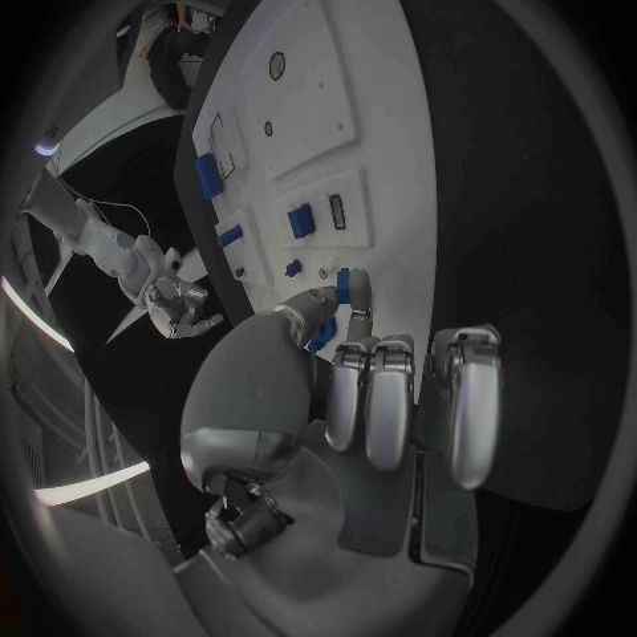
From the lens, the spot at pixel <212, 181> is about 0.234 meters away.
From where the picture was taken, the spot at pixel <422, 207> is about 0.102 meters away.
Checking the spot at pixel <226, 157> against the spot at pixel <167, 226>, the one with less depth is the spot at pixel <226, 157>.
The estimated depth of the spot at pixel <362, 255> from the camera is 0.155 meters.
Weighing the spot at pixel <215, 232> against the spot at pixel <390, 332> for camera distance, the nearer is the spot at pixel <390, 332>.
